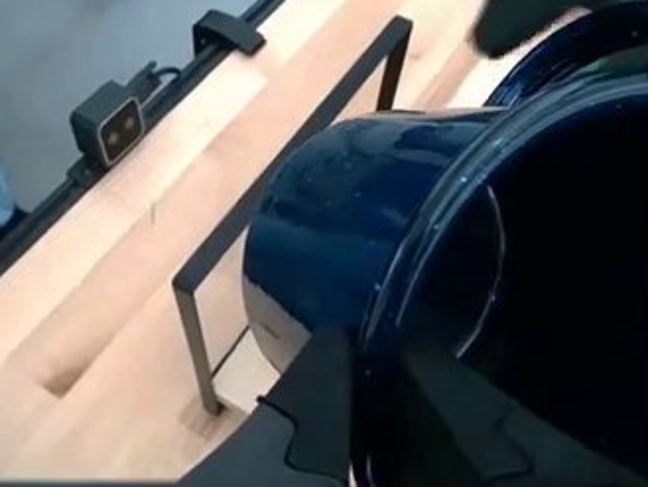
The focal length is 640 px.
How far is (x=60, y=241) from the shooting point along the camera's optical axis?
1.468 feet

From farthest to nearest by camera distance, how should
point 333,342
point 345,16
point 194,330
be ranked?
point 345,16
point 194,330
point 333,342

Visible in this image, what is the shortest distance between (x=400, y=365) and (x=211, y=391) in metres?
0.303

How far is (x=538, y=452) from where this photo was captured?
6.3 cm

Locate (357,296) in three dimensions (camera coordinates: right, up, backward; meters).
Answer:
(0.005, -0.009, -0.107)

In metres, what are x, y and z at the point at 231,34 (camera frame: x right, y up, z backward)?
(-0.083, 0.185, -0.559)

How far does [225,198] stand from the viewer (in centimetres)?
48.6

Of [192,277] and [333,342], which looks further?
[192,277]

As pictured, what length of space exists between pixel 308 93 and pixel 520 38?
1.377 ft

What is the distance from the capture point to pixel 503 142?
0.089 m

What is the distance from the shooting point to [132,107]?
18.26 inches

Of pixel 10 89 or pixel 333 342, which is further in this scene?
pixel 10 89

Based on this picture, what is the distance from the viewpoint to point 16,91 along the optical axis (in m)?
1.512

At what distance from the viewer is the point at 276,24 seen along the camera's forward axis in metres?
0.583

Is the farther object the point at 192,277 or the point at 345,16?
the point at 345,16

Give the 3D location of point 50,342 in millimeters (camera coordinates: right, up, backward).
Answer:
(-181, -65, -412)

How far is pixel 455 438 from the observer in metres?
0.066

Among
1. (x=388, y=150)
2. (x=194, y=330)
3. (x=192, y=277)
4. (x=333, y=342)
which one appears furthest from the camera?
(x=194, y=330)

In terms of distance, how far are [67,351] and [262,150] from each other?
21.4 cm

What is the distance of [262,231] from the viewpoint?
0.149m

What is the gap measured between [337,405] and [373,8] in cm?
59.5

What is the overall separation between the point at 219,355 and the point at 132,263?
115mm

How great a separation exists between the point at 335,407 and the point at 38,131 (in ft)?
5.171
